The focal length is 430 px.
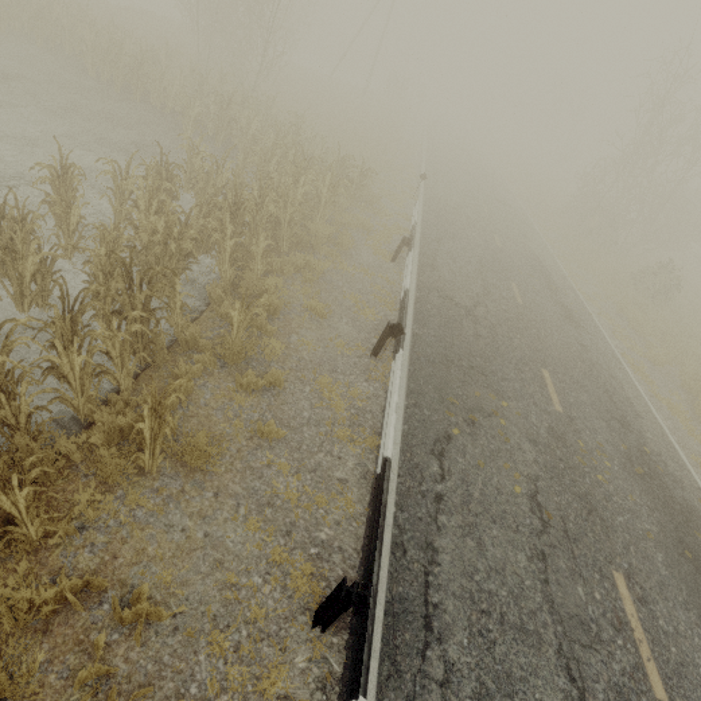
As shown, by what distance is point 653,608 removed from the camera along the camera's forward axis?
6476mm

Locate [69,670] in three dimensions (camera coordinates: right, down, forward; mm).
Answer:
(-2346, 2650, 3698)

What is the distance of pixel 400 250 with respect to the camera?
12560mm

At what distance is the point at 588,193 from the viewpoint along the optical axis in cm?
2912

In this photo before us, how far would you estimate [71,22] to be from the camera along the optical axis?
51.5 ft

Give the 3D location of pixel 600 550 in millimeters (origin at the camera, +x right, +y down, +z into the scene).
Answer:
(3819, 3037, 6907)

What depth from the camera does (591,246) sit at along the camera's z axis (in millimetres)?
25775

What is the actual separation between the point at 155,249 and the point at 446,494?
19.6 feet

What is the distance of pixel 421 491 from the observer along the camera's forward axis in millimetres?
6444

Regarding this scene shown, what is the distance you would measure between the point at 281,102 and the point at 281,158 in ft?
47.3

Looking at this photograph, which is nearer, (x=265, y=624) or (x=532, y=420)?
(x=265, y=624)

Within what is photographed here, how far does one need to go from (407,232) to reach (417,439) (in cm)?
975

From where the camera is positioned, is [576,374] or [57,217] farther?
[576,374]

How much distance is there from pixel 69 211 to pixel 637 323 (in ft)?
62.8

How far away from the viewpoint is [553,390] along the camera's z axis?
10196mm

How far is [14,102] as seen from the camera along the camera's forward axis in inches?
451

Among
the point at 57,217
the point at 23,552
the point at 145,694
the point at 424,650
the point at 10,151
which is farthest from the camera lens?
the point at 10,151

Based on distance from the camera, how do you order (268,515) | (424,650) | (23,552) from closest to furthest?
(23,552) → (424,650) → (268,515)

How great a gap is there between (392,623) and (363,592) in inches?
39.3

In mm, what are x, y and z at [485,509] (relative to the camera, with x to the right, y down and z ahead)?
(1992, 2334, 6627)

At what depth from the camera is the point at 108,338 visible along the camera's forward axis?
505cm

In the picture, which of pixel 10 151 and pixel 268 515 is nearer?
pixel 268 515
